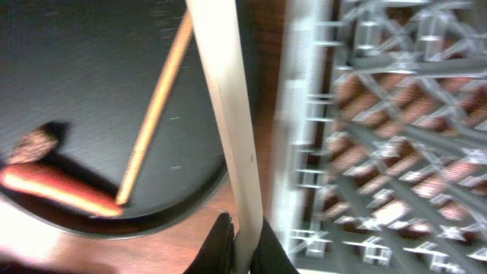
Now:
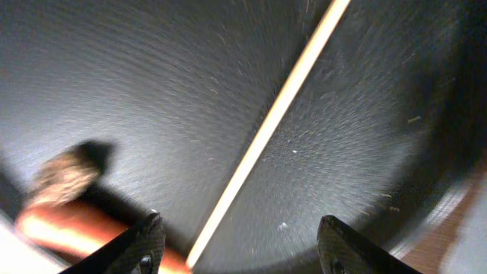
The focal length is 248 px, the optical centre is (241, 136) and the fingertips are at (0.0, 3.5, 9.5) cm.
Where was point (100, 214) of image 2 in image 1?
[58, 170]
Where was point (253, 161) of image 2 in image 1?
[151, 125]
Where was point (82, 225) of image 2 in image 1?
[44, 176]
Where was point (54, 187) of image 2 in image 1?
[26, 149]
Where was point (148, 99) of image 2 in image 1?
[89, 94]
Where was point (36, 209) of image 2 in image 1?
[12, 165]
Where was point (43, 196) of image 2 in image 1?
[19, 156]
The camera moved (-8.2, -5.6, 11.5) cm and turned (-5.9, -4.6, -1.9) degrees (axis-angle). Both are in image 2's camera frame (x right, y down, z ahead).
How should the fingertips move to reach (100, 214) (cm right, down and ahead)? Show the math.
Same point in image 1: (58, 170)
Lens distortion: small
Without the rotation = (58, 170) rotated by (5.9, 4.6, 1.9) degrees = (88, 138)
Shift in y = 138 − 214 = -76 px
Pixels from centre = 138 − 136 = 2 px
Depth = (focal length × move down − pixels from centre × move ahead) / shift = (248 × (-5.6) − 2 × 11.5) / (-76) = (-1388.8 − 23) / (-76) = -1411.8 / (-76) = 18.6 cm
Right of the camera = (x − centre x) × depth / focal length = (100 − 241) × 18.6 / 248 = -10.6 cm
Down from the camera = (y − centre y) × depth / focal length = (214 − 136) × 18.6 / 248 = 5.9 cm
From the fingertips = (right, down, depth) − fingertips = (-10.6, 5.9, 18.6) − (0.0, 3.5, 9.5) = (-10.6, 2.4, 9.1) cm
If I closed now, would that point be between the fingertips? no
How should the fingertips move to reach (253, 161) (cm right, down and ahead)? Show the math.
Same point in image 1: (151, 125)
Lens distortion: small
Without the rotation = (151, 125) rotated by (5.9, 4.6, 1.9) degrees = (173, 97)
Shift in x = 173 − 253 = -80 px
Pixels from centre = 173 − 241 = -68 px
Depth = (focal length × move right − pixels from centre × move ahead) / shift = (248 × (-8.2) − (-68) × 11.5) / (-80) = (-2033.6 − (-782)) / (-80) = -1251.6 / (-80) = 15.6 cm
Right of the camera = (x − centre x) × depth / focal length = (253 − 241) × 15.6 / 248 = 0.8 cm
Down from the camera = (y − centre y) × depth / focal length = (161 − 136) × 15.6 / 248 = 1.6 cm
From the fingertips = (right, down, depth) − fingertips = (0.8, 1.6, 15.6) − (0.0, 3.5, 9.5) = (0.8, -1.9, 6.1) cm
If I closed now, would that point be between the fingertips? no
